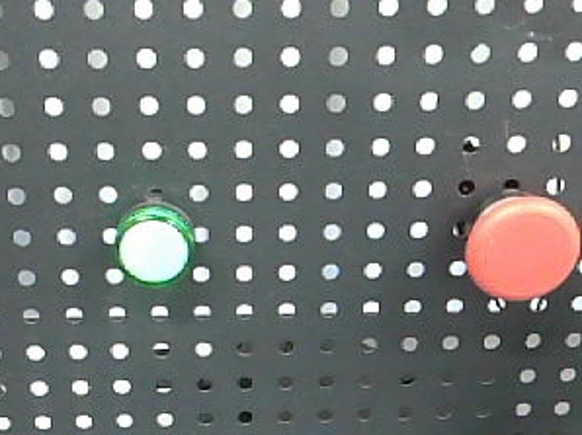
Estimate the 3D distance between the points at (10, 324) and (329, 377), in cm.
12.2
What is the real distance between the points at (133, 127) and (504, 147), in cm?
12.8
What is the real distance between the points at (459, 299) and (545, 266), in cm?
3.9
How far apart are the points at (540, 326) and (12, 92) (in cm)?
21.0
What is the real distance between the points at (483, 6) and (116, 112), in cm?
12.6
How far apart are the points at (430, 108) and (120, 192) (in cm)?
11.1
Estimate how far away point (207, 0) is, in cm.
30.8
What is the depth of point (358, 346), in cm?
36.6
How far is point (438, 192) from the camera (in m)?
0.339
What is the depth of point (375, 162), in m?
0.334
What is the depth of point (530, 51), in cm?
32.1
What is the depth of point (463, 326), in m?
0.363
